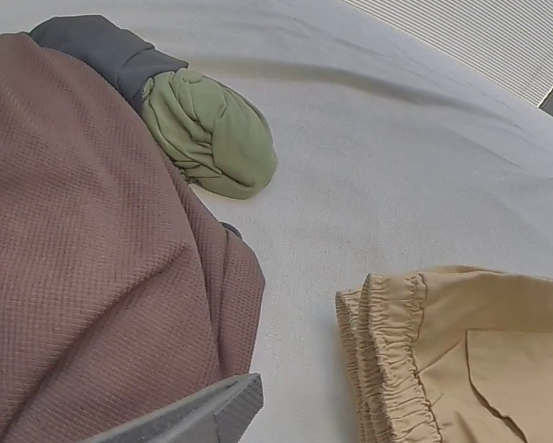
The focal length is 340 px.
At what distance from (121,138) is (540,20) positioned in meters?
1.420

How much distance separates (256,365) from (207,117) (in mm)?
179

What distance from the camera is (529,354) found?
201 millimetres

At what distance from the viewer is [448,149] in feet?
1.417

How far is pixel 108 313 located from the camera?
16.1cm

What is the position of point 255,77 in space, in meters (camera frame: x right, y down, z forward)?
(-0.033, -0.171, 0.404)

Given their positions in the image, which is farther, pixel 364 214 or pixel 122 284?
pixel 364 214

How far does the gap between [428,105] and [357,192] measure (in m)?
0.320

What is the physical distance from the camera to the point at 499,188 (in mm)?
399

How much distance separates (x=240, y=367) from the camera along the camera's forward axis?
0.186 m

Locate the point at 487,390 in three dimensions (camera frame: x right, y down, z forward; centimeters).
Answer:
(12.3, 11.1, 17.1)

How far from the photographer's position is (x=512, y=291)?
0.629 feet

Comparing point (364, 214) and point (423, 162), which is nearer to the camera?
point (364, 214)

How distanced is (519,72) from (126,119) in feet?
4.652

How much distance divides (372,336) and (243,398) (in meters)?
0.096

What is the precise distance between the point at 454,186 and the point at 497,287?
0.711 ft

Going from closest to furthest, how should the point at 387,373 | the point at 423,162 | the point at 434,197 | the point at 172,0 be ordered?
the point at 387,373, the point at 434,197, the point at 423,162, the point at 172,0

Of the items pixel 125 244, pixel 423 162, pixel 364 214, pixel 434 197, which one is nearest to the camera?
pixel 125 244

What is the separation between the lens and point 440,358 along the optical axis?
17.9cm

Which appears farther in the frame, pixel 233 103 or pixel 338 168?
pixel 338 168

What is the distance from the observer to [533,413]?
0.155 m

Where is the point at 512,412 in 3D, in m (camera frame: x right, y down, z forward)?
(0.132, 0.122, 0.156)

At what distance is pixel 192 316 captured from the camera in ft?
0.601
